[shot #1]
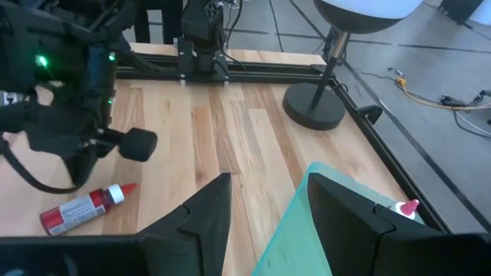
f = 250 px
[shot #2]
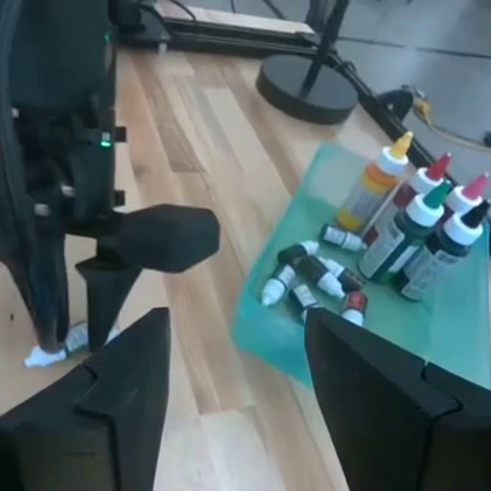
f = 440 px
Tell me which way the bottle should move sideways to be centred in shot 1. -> right
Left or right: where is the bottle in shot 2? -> right
